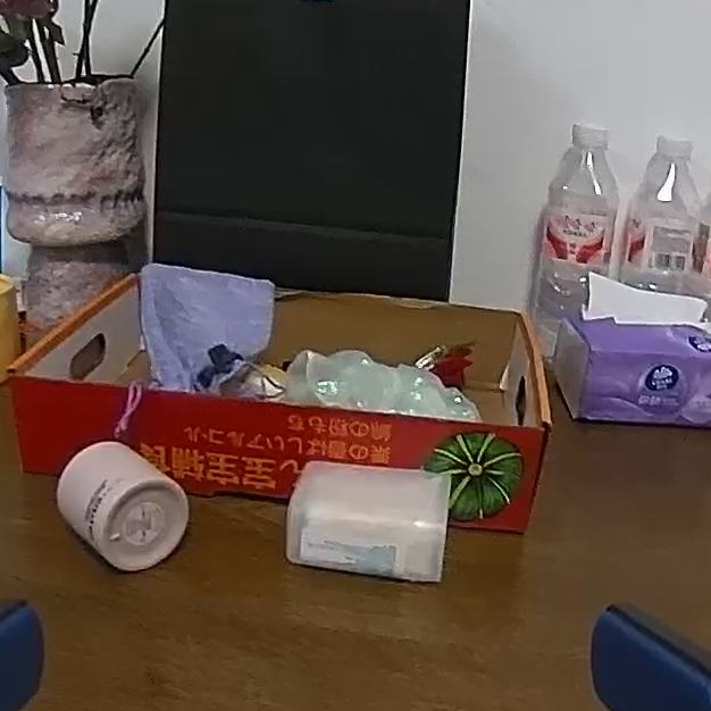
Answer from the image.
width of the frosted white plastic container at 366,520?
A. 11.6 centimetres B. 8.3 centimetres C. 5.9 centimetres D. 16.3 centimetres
B
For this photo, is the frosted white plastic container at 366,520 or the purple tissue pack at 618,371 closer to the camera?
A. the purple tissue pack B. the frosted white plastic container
B
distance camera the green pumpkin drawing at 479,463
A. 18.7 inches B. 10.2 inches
A
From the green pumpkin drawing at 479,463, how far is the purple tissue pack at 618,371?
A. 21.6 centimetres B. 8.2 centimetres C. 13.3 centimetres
A
